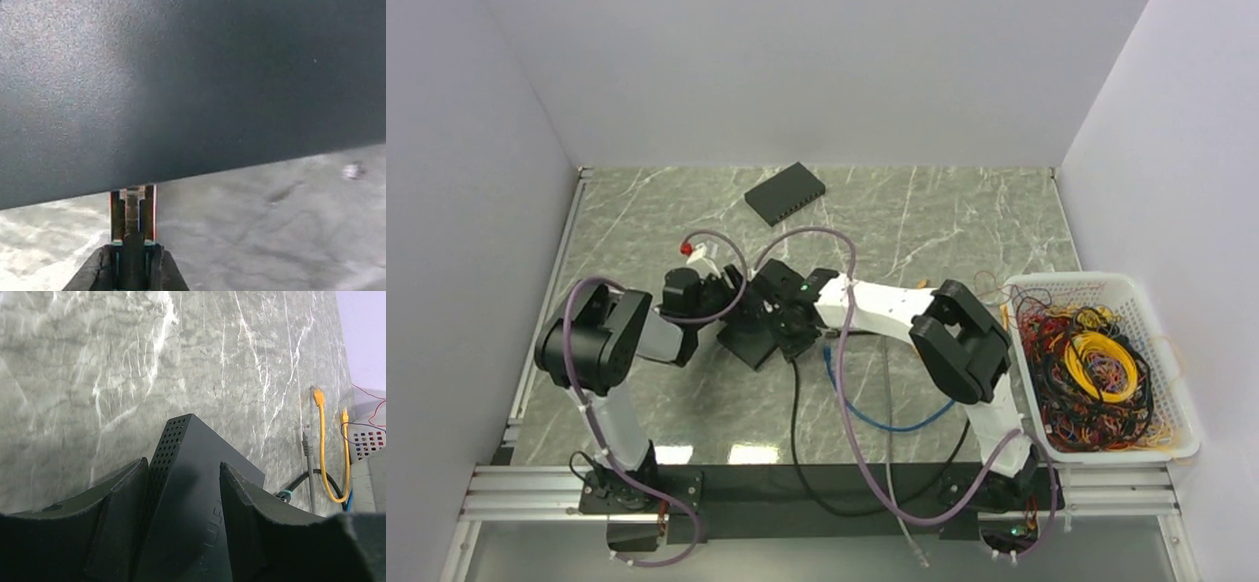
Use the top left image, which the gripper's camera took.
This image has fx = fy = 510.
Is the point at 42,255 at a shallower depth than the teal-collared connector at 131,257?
No.
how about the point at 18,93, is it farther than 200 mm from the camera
No.
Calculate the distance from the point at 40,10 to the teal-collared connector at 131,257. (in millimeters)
67 mm.
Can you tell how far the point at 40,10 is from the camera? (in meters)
0.098 m.
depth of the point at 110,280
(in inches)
4.8 in.
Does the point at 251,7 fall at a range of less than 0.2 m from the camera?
Yes.
